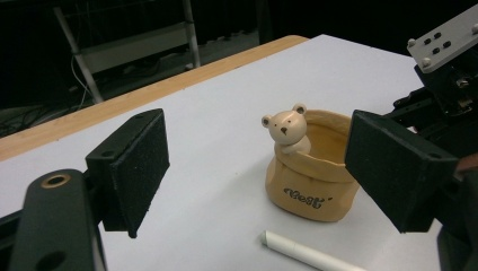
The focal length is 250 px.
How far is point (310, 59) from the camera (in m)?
0.500
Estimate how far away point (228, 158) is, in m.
0.293
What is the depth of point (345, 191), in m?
0.192
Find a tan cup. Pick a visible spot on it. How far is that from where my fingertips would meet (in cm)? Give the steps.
Where the fingertips would meet: at (260, 140), depth ≈ 11.2 cm
Tan cup: at (311, 184), depth ≈ 19.2 cm
Forward = object depth − fingertip depth = 19.2 − 11.2 = 8.0 cm
Right of the fingertips ≈ 4.8 cm
Down from the fingertips ≈ 3.6 cm
Distance = √(forward² + right² + down²) = √(8.0² + 4.8² + 3.6²) = 10.0 cm
